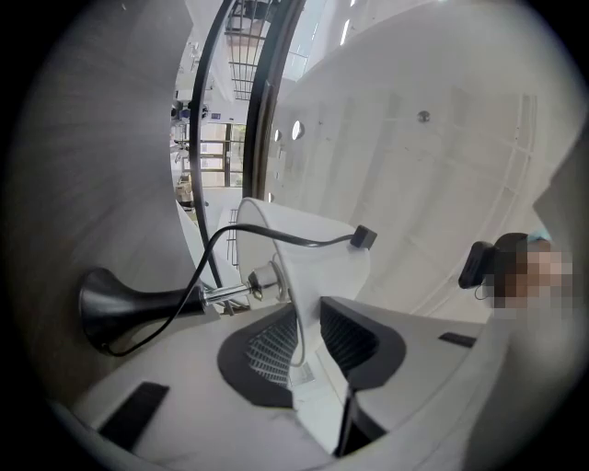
Is the spot at (389, 207) set back farther from the camera than the spot at (375, 247)?
Answer:
no
So how far away from us is the spot at (384, 139) in this picture? In cm, please.
Answer:
Depth: 233 cm.
Which has more distance from the camera: the spot at (294, 161) or the spot at (390, 275)?
Answer:
The spot at (294, 161).
What's the distance to the spot at (402, 306) from the camera position? In cm, please.
Answer:
Roughly 225 cm.
What depth does the camera see the spot at (389, 232) at? In cm, please.
Answer:
That's 256 cm.
